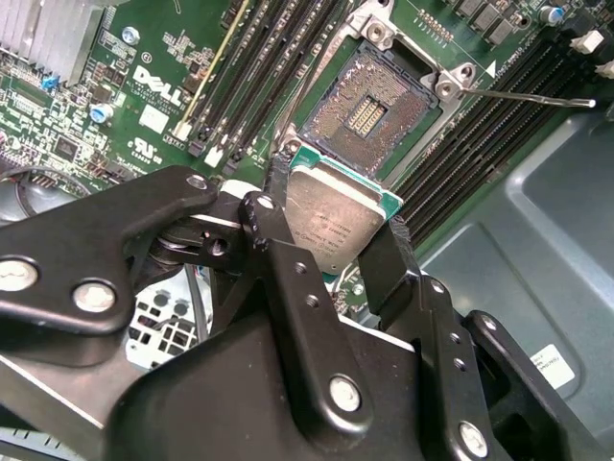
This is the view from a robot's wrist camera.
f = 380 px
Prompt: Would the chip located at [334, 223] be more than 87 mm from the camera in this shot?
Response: yes

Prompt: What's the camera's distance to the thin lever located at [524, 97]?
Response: 155 mm

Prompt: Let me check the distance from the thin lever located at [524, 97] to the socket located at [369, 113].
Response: 75 mm

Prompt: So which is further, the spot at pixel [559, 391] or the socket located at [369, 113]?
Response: the socket located at [369, 113]

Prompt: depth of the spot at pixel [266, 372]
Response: 68 mm

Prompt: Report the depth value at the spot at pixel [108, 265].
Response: 68 mm

